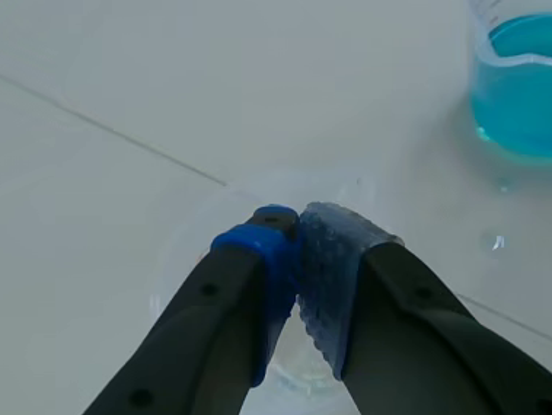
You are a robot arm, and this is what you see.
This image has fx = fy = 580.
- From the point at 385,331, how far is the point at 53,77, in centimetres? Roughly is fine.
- Best guess: 40cm.
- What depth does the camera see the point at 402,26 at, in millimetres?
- Close to 367mm.
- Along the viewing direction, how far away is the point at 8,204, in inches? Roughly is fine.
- 15in or so.
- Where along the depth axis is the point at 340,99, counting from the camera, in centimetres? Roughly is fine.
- 35cm or so.
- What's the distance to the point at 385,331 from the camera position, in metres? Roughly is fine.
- 0.08m, roughly.
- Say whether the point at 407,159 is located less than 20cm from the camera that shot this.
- No
